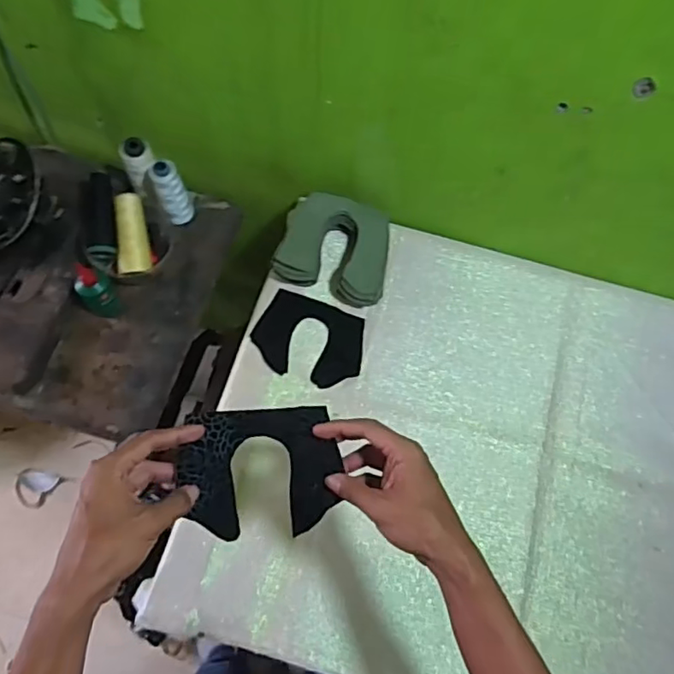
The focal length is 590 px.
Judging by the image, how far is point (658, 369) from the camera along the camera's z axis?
824mm

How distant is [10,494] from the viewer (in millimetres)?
1479

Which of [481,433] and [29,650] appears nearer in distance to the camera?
[29,650]

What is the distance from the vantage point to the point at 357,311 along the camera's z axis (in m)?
0.853

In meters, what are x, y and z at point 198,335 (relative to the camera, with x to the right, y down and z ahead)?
(-0.363, -0.003, 1.549)

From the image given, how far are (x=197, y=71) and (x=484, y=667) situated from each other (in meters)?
0.701

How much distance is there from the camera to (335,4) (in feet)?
1.904

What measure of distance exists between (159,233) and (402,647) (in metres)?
0.642

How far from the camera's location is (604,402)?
0.812 meters

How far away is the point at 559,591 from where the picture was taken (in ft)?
2.374

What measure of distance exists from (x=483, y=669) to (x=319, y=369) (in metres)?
0.450

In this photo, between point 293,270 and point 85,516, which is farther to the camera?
point 293,270

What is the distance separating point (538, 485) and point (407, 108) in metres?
0.498

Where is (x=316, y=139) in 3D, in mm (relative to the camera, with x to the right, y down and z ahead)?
(-27, -262, 782)

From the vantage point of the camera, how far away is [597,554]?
0.743m

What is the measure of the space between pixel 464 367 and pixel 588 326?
192mm

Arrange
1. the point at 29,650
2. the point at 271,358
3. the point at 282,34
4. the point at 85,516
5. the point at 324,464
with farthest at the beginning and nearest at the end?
the point at 271,358, the point at 282,34, the point at 324,464, the point at 85,516, the point at 29,650

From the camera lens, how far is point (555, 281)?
87.0 cm

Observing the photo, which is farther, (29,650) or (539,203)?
(539,203)

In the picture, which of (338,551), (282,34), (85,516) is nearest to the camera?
(85,516)

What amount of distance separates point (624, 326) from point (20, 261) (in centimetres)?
86.3

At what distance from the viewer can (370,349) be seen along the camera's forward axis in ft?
2.721

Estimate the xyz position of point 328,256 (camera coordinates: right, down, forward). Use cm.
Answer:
(-1.2, -12.0, 87.7)
